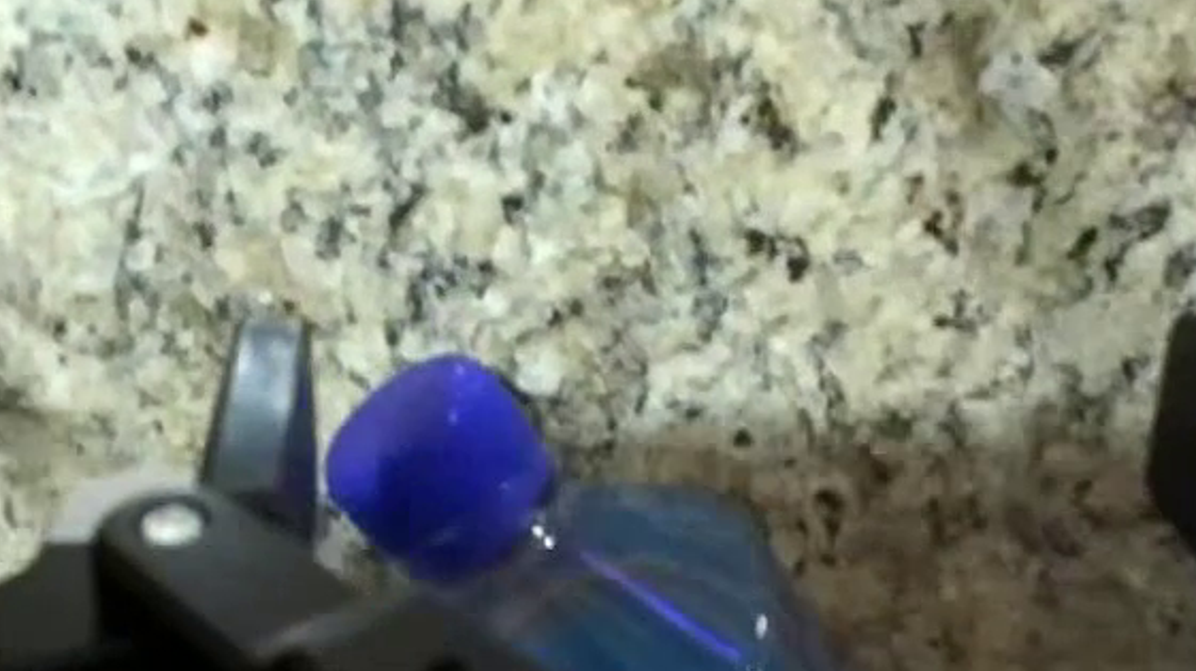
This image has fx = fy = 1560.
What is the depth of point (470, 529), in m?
0.23
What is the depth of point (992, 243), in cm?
26.3
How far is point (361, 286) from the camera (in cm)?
26.3
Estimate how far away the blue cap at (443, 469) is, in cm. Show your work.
Real span ≈ 3.1 cm
Edge pixels: (369, 544), (519, 395)
Span in the image = sqrt((519 - 369)^2 + (544 - 395)^2) = 211 px
Depth = focal length * real span / span in the image = 1560 * 3.1 / 211 = 22.9 cm
